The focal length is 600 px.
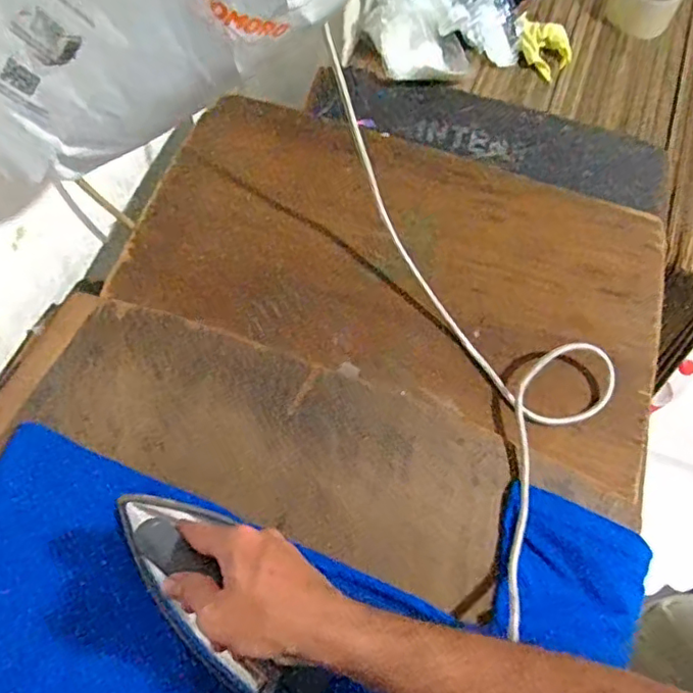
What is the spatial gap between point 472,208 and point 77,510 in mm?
516

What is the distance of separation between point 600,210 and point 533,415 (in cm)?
27.6

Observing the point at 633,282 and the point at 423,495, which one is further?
the point at 633,282

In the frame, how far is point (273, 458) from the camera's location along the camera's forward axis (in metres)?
0.559

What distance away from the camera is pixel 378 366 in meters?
0.603

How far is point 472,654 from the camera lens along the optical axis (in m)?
0.331

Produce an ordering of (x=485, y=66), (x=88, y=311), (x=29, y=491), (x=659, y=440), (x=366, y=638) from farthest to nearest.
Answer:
(x=659, y=440)
(x=485, y=66)
(x=88, y=311)
(x=29, y=491)
(x=366, y=638)

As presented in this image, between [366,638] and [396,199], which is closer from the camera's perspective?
[366,638]

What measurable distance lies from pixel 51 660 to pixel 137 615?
0.261 feet

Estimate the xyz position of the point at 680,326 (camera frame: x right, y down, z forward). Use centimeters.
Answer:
(41.0, -2.5, 71.9)

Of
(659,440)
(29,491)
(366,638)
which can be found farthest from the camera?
(659,440)

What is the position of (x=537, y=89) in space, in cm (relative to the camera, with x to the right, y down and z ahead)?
(24.9, -33.3, 78.4)

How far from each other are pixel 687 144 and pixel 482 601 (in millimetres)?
631

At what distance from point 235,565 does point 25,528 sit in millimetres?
263

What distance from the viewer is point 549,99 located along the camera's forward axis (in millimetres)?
784

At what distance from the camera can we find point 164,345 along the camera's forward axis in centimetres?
61.4

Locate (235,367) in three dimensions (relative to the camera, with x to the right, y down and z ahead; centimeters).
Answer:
(-11.0, 2.2, 60.3)

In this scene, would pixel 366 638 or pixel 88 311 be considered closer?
pixel 366 638

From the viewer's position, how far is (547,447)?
566 mm

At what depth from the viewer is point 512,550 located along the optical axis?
0.517 m

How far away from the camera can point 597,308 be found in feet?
2.106

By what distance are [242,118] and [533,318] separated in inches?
16.67

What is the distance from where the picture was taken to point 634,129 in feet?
2.484
